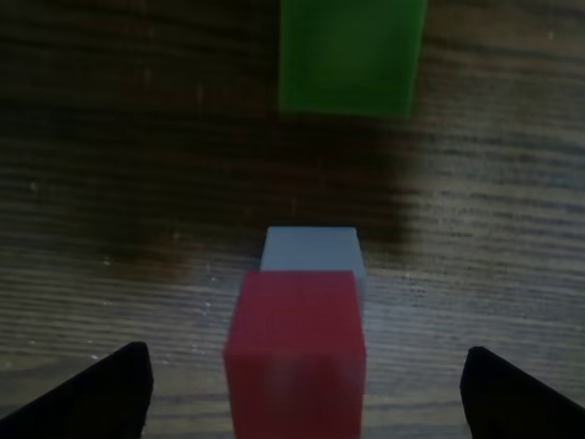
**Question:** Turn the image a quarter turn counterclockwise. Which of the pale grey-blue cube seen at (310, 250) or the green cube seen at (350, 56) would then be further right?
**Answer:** the pale grey-blue cube

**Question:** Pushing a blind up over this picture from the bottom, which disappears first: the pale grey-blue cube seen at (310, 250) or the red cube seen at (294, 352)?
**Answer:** the red cube

